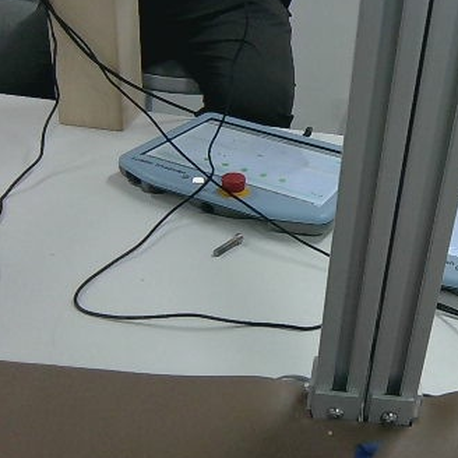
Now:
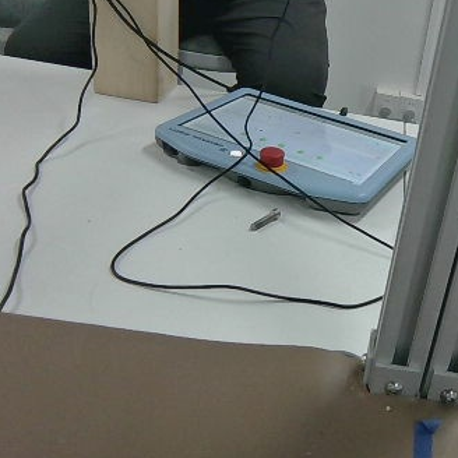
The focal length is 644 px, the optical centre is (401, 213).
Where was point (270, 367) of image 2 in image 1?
[217, 399]
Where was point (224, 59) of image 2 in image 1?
[191, 82]
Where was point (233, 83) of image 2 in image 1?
[199, 106]
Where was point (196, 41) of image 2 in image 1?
[163, 65]
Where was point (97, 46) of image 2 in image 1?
[58, 78]
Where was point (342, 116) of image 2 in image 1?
[306, 137]
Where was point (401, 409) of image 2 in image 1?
[343, 434]
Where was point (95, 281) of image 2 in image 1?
[58, 316]
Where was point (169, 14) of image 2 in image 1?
[130, 44]
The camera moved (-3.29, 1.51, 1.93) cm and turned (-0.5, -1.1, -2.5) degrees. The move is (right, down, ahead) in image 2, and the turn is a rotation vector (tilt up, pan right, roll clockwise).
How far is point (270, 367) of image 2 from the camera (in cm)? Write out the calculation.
Same point in image 1: (217, 399)
Lens distortion: small
Without the rotation = (217, 399) rotated by (0.5, 1.1, 2.5) degrees = (223, 384)
Shift in x = 223 - 270 = -47 px
Pixels from centre = 223 - 401 = -178 px
Depth = (focal length × move right - pixels from centre × move ahead) / shift = (644 × (-3.29) - (-178) × 1.93) / (-47) = (-2118.76 - (-343.54)) / (-47) = -1775.22 / (-47) = 37.8 cm
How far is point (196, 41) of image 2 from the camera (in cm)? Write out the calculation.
Same point in image 1: (163, 65)
Lens distortion: small
Without the rotation = (163, 65) rotated by (0.5, 1.1, 2.5) degrees = (183, 50)
Shift in x = 183 - 196 = -13 px
Pixels from centre = 183 - 401 = -218 px
Depth = (focal length × move right - pixels from centre × move ahead) / shift = (644 × (-3.29) - (-218) × 1.93) / (-13) = (-2118.76 - (-420.74)) / (-13) = -1698.02 / (-13) = 130.6 cm
